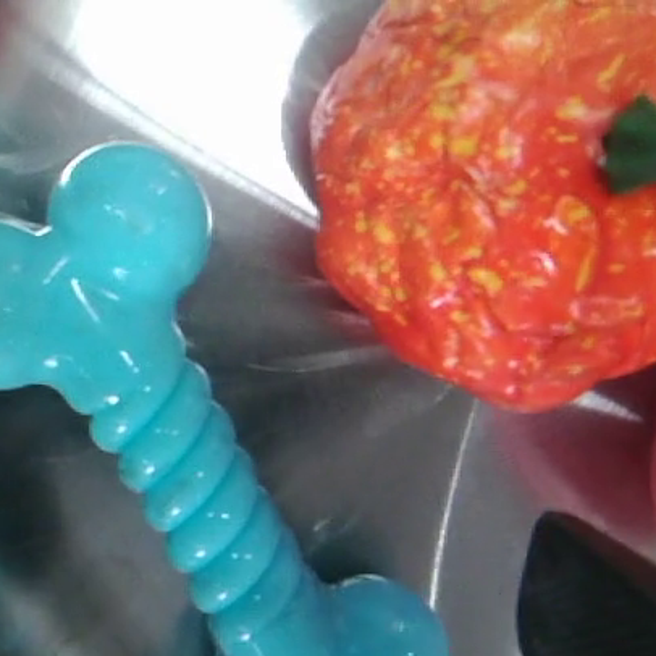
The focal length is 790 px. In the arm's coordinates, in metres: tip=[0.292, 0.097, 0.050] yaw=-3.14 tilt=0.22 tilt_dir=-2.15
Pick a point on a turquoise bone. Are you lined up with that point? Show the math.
Turquoise bone: pixel (186, 461)
Where the gripper would land: (198, 499)
Offset right in the image ≈ -0.002 m
Offset up in the image ≈ 0.007 m
Image right, in the arm's axes = (cos(yaw), sin(yaw)) = (cos(-3.14), sin(-3.14)) = (-1.000, -0.002)
Image up, in the arm's axes = (-sin(yaw), cos(yaw)) = (0.002, -1.000)
Move = offset right × image right + offset up × image up = -0.002 × (-1.000, -0.002) + 0.007 × (0.002, -1.000) = (0.002, -0.007) m
Goal = tip + move = (0.292, 0.097) + (0.002, -0.007) = (0.294, 0.090) m
Distance to move = √(0.002² + (-0.007)²) = 0.007 m
Lined up (within 0.02 m)? 0.007 < 0.02, so yes
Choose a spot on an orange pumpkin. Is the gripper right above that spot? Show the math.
Orange pumpkin: pixel (508, 212)
Where the gripper would land: (198, 499)
Offset right in the image ≈ 0.044 m
Offset up in the image ≈ 0.055 m
Image right, in the arm's axes = (cos(yaw), sin(yaw)) = (cos(-3.14), sin(-3.14)) = (-1.000, -0.002)
Image up, in the arm's axes = (-sin(yaw), cos(yaw)) = (0.002, -1.000)
Move = offset right × image right + offset up × image up = 0.044 × (-1.000, -0.002) + 0.055 × (0.002, -1.000) = (-0.044, -0.055) m
Goal = tip + move = (0.292, 0.097) + (-0.044, -0.055) = (0.248, 0.042) m
Distance to move = √((-0.044)² + (-0.055)²) = 0.070 m
Lined up (within 0.02 m)? 0.070 ≥ 0.02, so no
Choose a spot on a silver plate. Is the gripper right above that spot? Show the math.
Silver plate: pixel (395, 469)
Where the gripper would land: (198, 499)
Offset right in the image ≈ 0.048 m
Offset up in the image ≈ -0.002 m
Image right, in the arm's axes = (cos(yaw), sin(yaw)) = (cos(-3.14), sin(-3.14)) = (-1.000, -0.002)
Image up, in the arm's axes = (-sin(yaw), cos(yaw)) = (0.002, -1.000)
Move = offset right × image right + offset up × image up = 0.048 × (-1.000, -0.002) + (-0.002) × (0.002, -1.000) = (-0.048, 0.002) m
Goal = tip + move = (0.292, 0.097) + (-0.048, 0.002) = (0.244, 0.099) m
Distance to move = √((-0.048)² + 0.002²) = 0.048 m
Lined up (within 0.02 m)? 0.048 ≥ 0.02, so no
